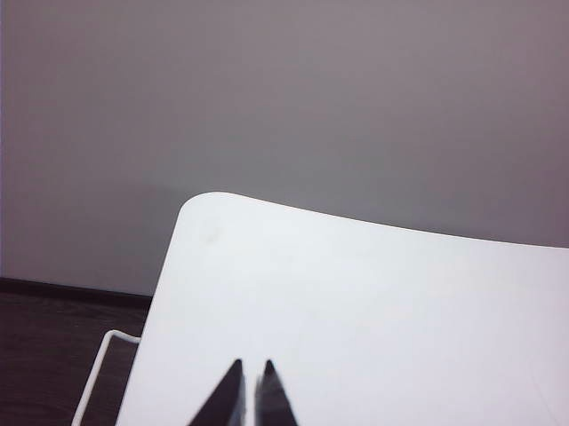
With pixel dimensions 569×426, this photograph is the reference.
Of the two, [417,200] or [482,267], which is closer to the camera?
[482,267]

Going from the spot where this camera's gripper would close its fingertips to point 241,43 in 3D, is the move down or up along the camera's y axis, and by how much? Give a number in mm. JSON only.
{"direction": "up", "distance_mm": 320}

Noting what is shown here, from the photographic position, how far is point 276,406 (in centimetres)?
8.0

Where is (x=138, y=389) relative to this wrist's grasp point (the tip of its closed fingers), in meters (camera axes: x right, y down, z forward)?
(-0.097, 0.083, 0.184)

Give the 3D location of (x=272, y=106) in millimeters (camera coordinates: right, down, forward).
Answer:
(-36, -197, 742)

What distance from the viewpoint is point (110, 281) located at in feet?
3.456

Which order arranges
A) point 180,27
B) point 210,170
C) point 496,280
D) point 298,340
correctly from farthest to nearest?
point 210,170, point 180,27, point 496,280, point 298,340

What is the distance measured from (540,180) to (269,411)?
931 millimetres

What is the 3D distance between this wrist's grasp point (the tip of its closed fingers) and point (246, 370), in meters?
0.233

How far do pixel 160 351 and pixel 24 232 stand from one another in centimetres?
83.2

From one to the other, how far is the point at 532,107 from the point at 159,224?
0.799 metres

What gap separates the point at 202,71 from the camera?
0.702 metres

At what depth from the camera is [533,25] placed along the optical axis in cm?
64.7

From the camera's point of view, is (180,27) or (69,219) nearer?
(180,27)

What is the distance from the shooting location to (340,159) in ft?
2.669

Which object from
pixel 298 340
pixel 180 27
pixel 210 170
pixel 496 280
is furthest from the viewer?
pixel 210 170

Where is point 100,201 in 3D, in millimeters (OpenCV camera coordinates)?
(-420, -29, 892)

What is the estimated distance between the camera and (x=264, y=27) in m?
0.654

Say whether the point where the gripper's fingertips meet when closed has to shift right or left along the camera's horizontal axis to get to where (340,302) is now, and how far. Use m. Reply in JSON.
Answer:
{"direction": "right", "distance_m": 0.056}

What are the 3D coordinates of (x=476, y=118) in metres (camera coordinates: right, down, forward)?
(0.341, -0.178, 0.752)

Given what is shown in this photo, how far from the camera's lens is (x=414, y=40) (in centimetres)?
66.3

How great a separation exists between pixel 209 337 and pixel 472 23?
2.049 feet

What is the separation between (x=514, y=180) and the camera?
843 millimetres

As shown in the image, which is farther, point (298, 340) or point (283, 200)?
point (283, 200)

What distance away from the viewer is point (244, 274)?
1.271ft

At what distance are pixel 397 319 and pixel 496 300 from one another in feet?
0.415

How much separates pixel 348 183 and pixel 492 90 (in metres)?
0.311
